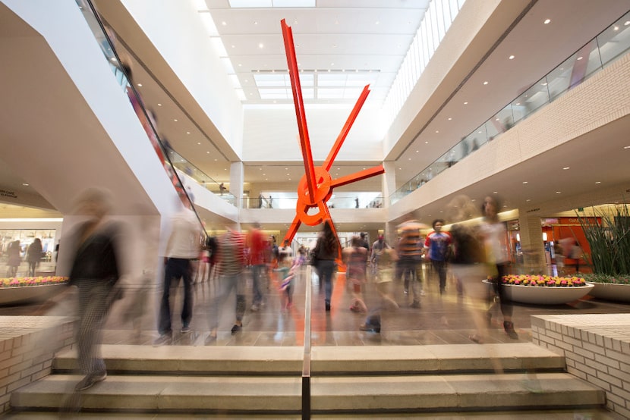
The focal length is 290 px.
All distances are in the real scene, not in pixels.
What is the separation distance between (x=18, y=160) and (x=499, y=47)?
1285 centimetres

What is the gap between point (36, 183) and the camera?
20.2 ft

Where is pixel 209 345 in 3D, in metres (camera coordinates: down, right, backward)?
(1.54, -1.19, -3.23)

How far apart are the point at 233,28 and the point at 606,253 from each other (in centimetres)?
1673

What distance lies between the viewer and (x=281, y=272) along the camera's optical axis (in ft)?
26.8

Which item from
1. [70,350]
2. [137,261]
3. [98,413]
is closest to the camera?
[98,413]

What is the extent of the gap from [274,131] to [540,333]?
19440 millimetres

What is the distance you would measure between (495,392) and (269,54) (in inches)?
692

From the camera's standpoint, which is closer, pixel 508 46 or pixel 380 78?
pixel 508 46

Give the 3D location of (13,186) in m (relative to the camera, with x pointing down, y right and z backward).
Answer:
(-0.83, -10.76, -10.17)

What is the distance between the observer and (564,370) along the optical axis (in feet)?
9.10

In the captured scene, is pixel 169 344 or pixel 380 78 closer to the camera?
pixel 169 344

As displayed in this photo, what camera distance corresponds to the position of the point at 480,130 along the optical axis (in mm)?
9641

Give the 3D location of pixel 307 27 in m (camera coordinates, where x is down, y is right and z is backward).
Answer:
(-9.19, -0.40, -14.37)

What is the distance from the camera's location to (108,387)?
8.23 ft

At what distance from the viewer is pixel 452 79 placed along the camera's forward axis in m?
10.7

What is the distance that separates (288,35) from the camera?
28.7 feet

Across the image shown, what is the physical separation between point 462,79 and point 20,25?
1200 cm

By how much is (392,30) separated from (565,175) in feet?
35.2

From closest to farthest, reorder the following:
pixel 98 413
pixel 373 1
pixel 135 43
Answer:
pixel 98 413 < pixel 135 43 < pixel 373 1

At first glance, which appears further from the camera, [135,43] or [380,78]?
[380,78]

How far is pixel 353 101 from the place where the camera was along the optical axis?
68.0 ft

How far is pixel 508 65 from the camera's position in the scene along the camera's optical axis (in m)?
9.89
